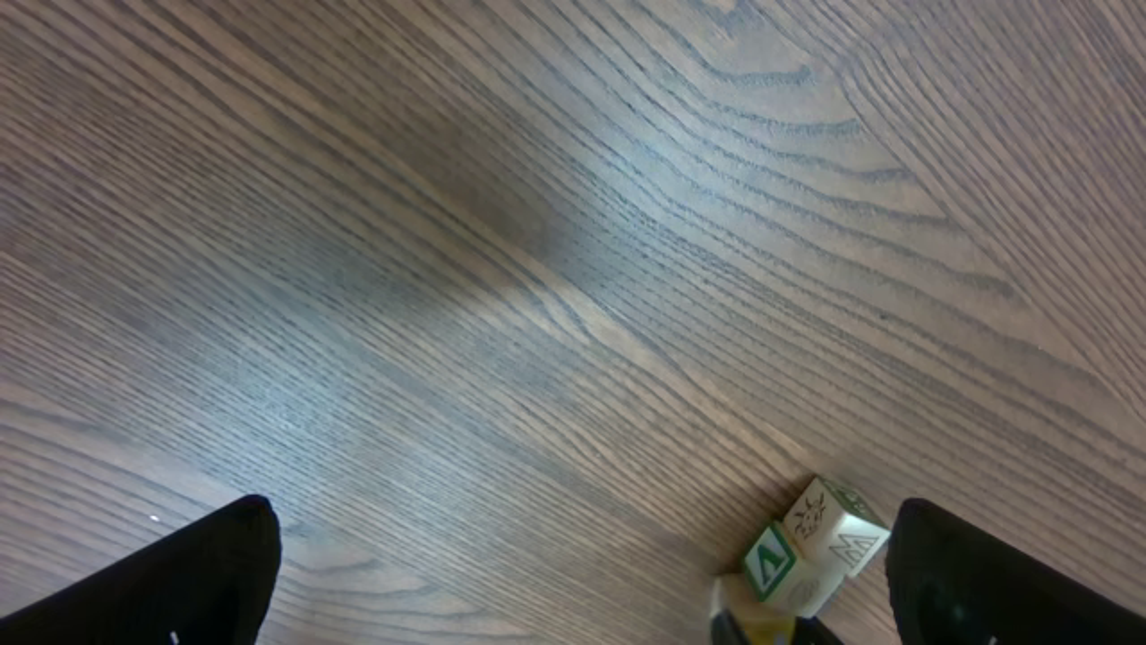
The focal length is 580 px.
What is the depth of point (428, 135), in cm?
21.1
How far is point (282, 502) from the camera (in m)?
0.257
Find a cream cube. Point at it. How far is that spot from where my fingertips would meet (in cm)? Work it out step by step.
Where the fingertips would meet: pixel (569, 529), depth ≈ 9.5 cm
Cream cube: pixel (833, 525), depth ≈ 26.7 cm
Ahead = object depth - fingertip depth = 26.7 - 9.5 = 17.2 cm
Right of the fingertips ≈ 12.0 cm
Down from the fingertips ≈ 5.9 cm
Distance = √(ahead² + right² + down²) = √(17.2² + 12.0² + 5.9²) = 21.8 cm
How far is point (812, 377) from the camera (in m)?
0.269
